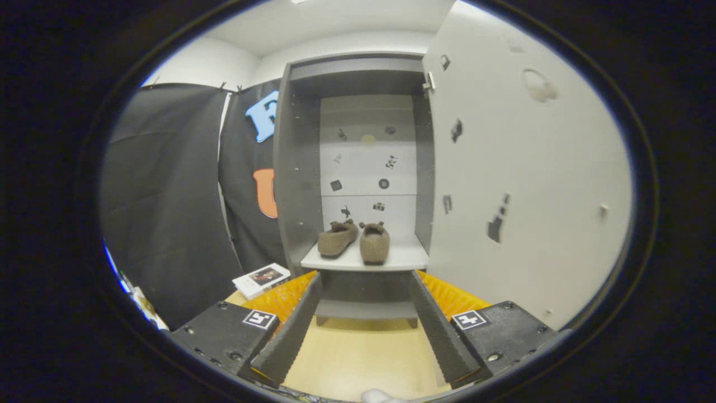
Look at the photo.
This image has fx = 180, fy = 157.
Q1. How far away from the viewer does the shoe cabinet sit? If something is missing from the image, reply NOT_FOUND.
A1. approx. 46.7 cm

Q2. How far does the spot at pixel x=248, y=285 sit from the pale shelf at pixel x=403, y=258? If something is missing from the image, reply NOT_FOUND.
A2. approx. 64.9 cm

